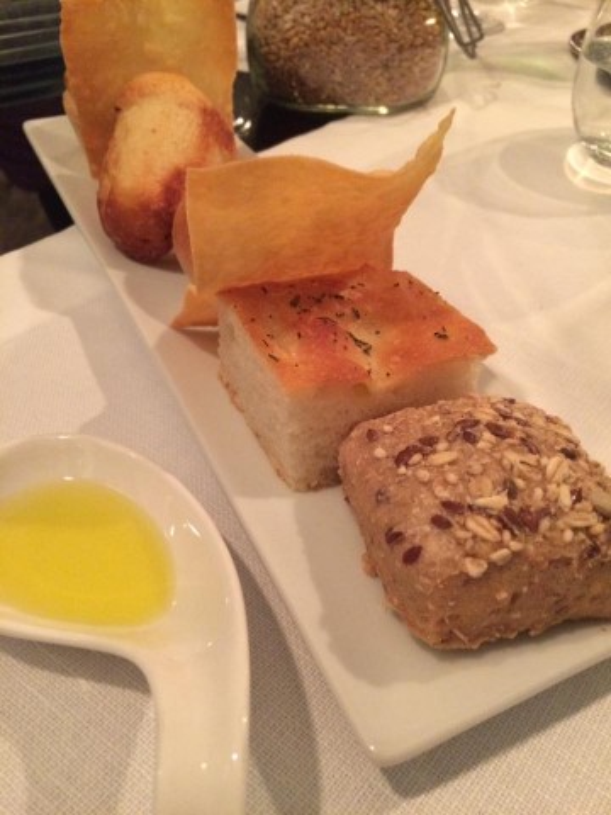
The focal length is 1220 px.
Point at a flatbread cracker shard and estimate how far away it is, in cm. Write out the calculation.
Pixel: (289, 221)
Opposite edges: (177, 255), (431, 174)
Apparent size = sqrt((431 - 177)^2 + (255 - 174)^2) = 267 px
Physical size: about 8.5 cm
Depth = focal length * physical size / apparent size = 1220 * 8.5 / 267 = 38.8 cm
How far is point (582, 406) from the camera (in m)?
0.413
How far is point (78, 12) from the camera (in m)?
0.462
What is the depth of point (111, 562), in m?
0.351
